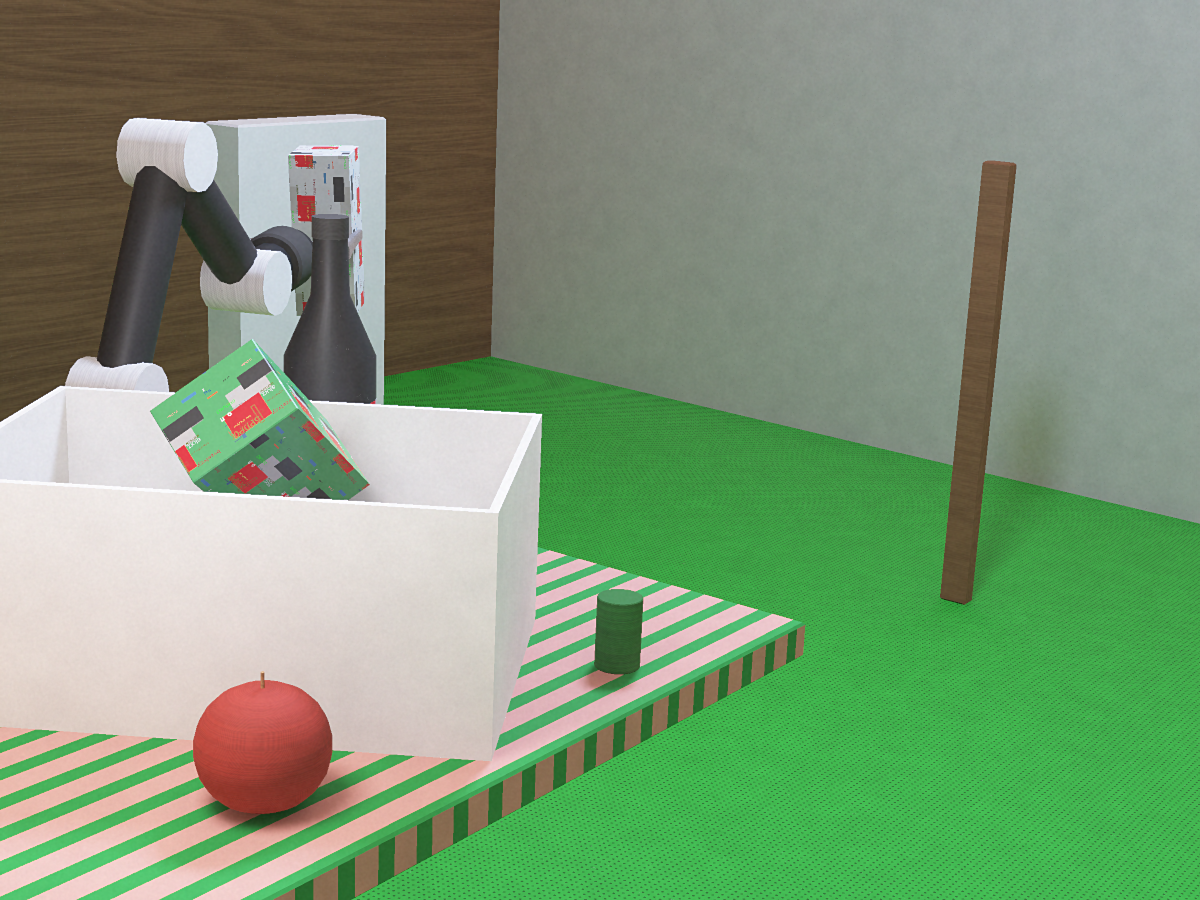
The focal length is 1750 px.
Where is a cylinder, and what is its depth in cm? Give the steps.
Pixel: (618, 631)
Edge pixels: (616, 673), (620, 589)
Size in the image = √((620 − 616)² + (673 − 589)²) = 84 px
Physical size ≈ 6.2 cm
Depth = focal length × physical size / size in the image = 1750 × 6.2 / 84 = 129.2 cm
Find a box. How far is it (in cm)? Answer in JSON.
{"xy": [256, 433], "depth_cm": 117.4}
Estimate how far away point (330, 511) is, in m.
1.105
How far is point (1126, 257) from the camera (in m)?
4.034
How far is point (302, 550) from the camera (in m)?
1.113
